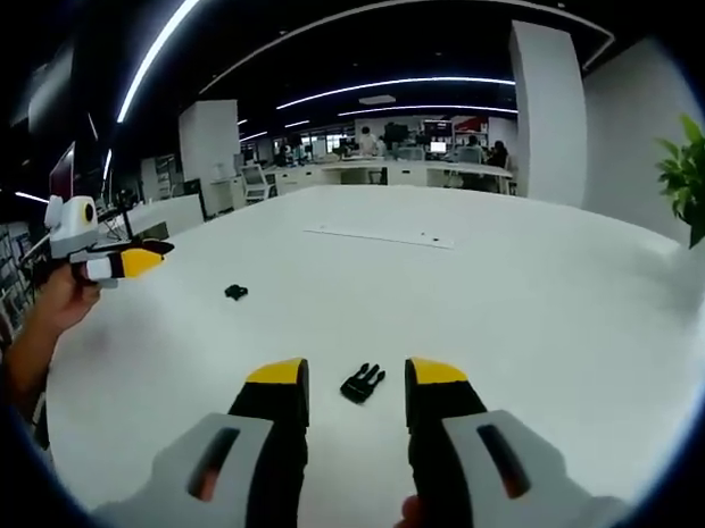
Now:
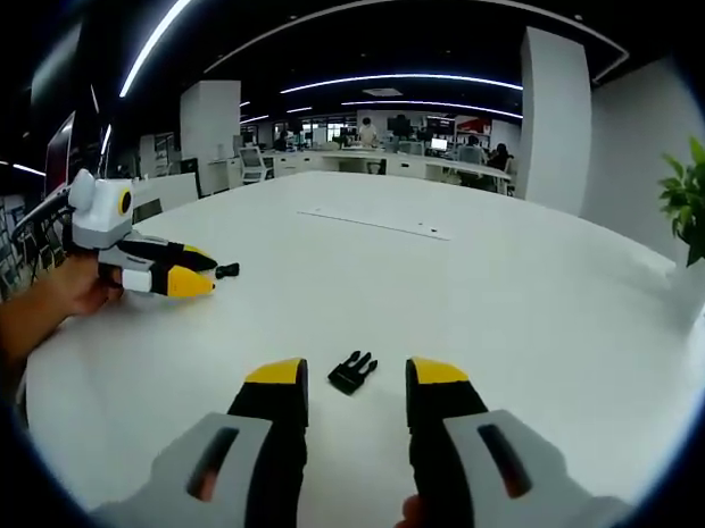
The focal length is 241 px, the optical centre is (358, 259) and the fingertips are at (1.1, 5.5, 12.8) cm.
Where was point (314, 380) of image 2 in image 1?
[327, 392]
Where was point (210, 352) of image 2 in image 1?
[222, 369]
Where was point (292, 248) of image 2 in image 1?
[298, 266]
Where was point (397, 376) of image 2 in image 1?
[403, 384]
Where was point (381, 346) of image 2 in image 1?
[385, 356]
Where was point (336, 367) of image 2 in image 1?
[347, 379]
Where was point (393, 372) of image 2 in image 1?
[399, 381]
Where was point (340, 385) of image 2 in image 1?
[351, 396]
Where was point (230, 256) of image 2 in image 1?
[237, 278]
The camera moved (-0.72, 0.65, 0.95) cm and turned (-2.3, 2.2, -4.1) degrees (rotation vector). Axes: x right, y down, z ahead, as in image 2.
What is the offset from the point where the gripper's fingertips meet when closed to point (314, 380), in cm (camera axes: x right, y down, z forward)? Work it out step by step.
Match in image 1: (327, 392)
Lens distortion: too large to triangulate
Estimated depth ≈ 14.1 cm
Right of the camera ≈ -2.8 cm
Down from the camera ≈ 7.9 cm
From the fingertips = (right, down, depth) - fingertips = (-2.8, 7.9, 14.1) - (1.1, 5.5, 12.8) = (-3.9, 2.4, 1.3) cm
Between the fingers? no
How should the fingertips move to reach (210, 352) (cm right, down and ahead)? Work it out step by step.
Match in image 1: (222, 369)
Lens distortion: too large to triangulate
Estimated depth ≈ 15.0 cm
Right of the camera ≈ -11.3 cm
Down from the camera ≈ 7.2 cm
From the fingertips = (right, down, depth) - fingertips = (-11.3, 7.2, 15.0) - (1.1, 5.5, 12.8) = (-12.4, 1.7, 2.2) cm
Between the fingers? no
